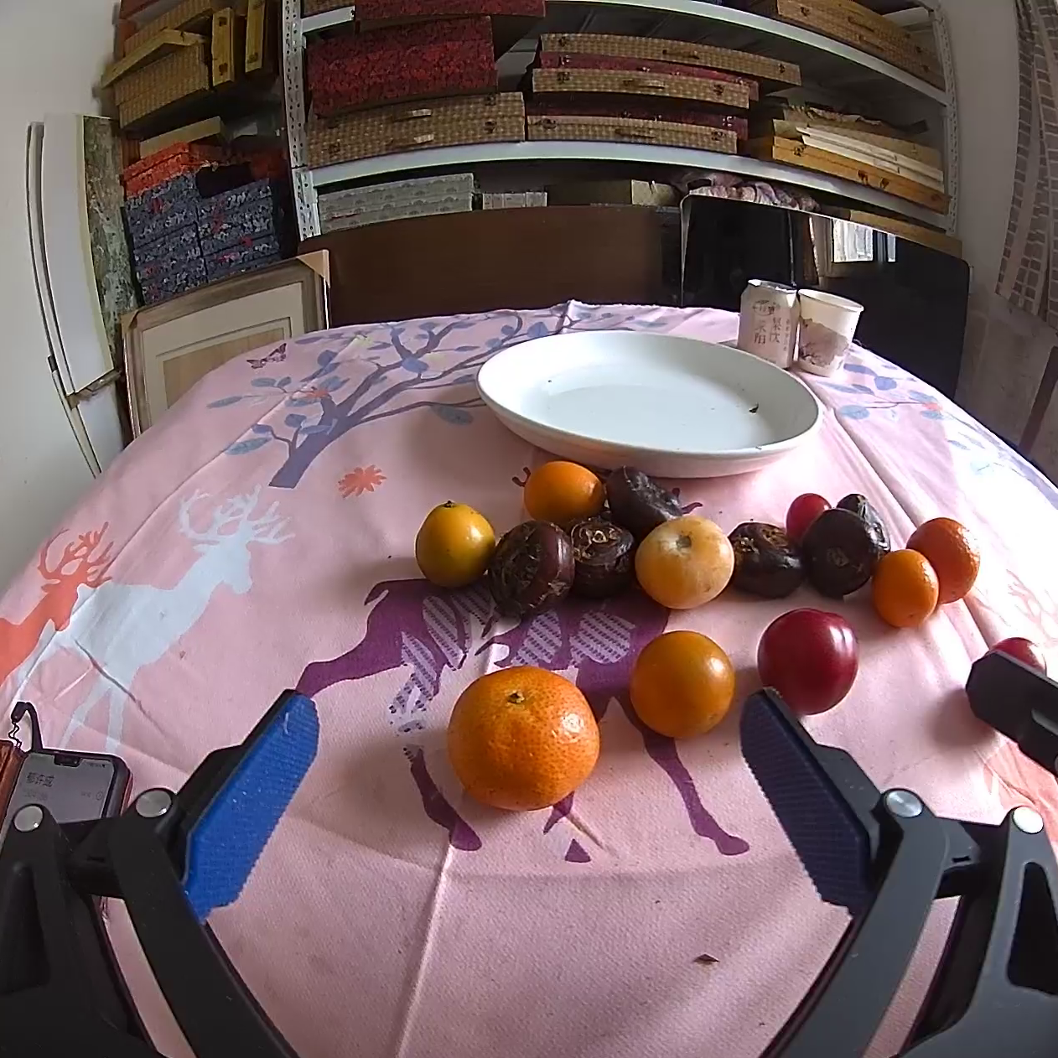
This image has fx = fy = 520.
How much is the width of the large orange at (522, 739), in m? 0.046m.
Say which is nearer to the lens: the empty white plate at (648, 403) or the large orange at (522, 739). The large orange.
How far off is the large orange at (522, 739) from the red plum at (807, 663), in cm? 10.2cm.
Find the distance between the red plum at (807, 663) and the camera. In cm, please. 15.8cm.
